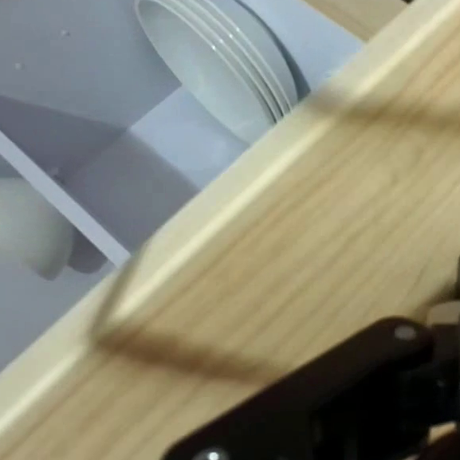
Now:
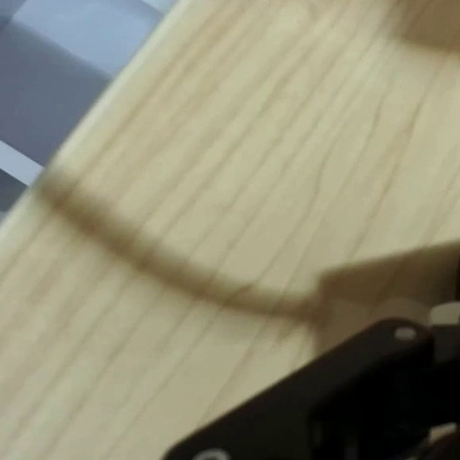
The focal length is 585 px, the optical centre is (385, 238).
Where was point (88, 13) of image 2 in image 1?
[185, 131]
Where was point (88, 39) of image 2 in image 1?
[180, 150]
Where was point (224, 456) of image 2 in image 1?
on the gripper
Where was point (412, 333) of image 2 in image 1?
on the gripper
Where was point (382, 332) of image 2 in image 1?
on the gripper
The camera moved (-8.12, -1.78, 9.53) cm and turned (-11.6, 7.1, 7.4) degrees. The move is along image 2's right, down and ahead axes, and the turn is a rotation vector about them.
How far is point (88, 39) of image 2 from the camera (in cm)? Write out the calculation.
Same point in image 1: (180, 150)
Lens distortion: small
Without the rotation = (180, 150) rotated by (11.6, -7.1, -7.4) degrees = (62, 51)
Disparity in x = 62 - 88 = -26 px
Pixels from centre = 62 - 385 = -323 px
Depth = (focal length · move right - pixels from centre · move ahead) / disparity = (585 · (-8.12) - (-323) · 9.53) / (-26) = (-4750.2 - (-3078.19)) / (-26) = -1672.01 / (-26) = 64.3 cm
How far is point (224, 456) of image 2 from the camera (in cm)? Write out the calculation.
Same point in image 1: it moves with the camera, so can't triangulate
Depth by eye ≈ 8.7 cm
